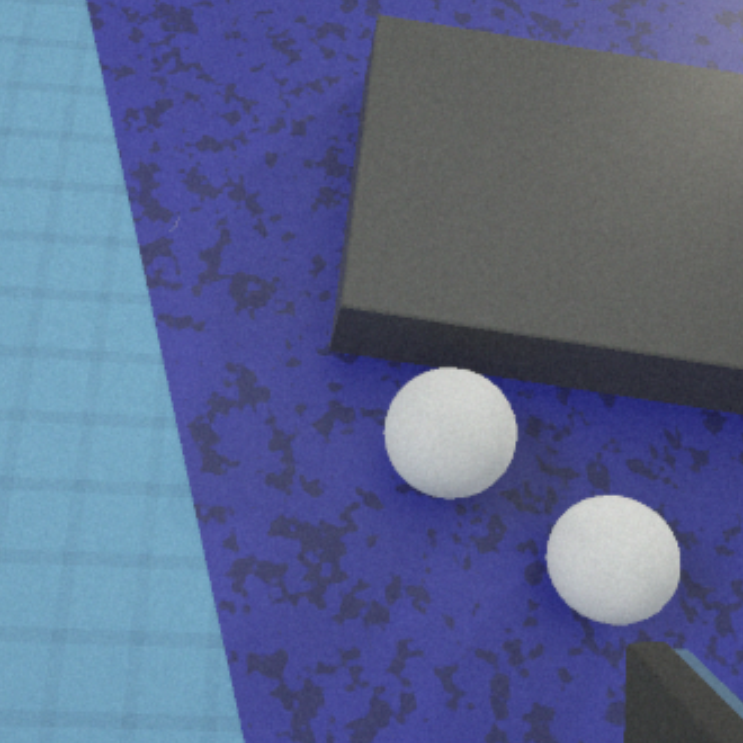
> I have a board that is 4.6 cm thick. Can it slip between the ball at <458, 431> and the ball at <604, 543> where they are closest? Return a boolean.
False
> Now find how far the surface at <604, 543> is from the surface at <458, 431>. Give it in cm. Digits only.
5.4
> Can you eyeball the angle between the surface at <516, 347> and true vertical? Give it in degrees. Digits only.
0
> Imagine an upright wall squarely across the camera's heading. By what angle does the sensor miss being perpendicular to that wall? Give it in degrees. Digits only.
26
